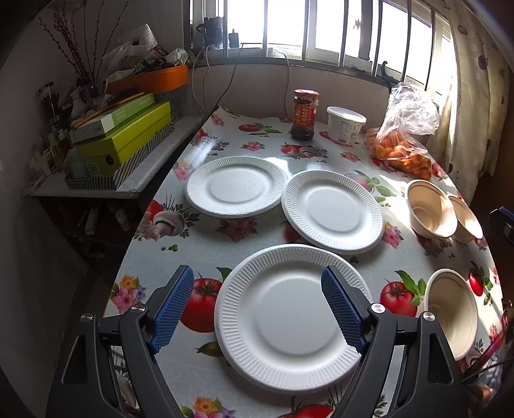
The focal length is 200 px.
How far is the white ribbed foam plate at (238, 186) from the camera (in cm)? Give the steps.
Physical size ≈ 16.3 cm
Opposite edges: (186, 186), (283, 186)
Size in the image = 283 − 186 = 97 px
Distance from the camera = focal length × physical size / size in the image = 200 × 16.3 / 97 = 33.6 cm
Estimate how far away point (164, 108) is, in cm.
47.7
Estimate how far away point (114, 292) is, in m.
0.19
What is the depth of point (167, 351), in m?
0.16
